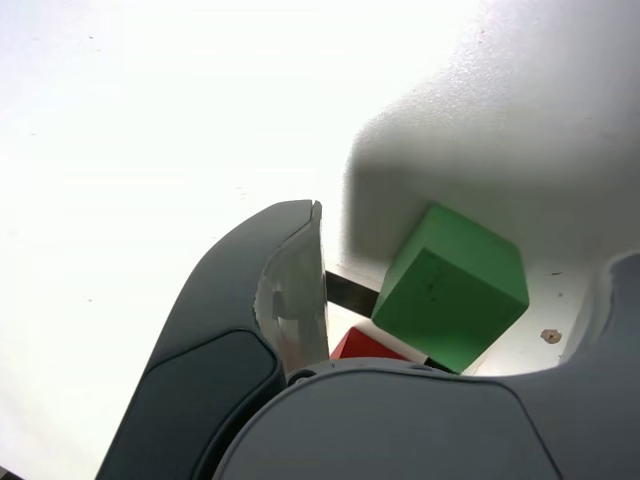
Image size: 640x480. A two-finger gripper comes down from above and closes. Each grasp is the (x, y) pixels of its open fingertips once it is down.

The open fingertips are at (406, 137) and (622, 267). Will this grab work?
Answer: No

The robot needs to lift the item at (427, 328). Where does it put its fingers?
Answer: [[357, 207], [539, 328]]

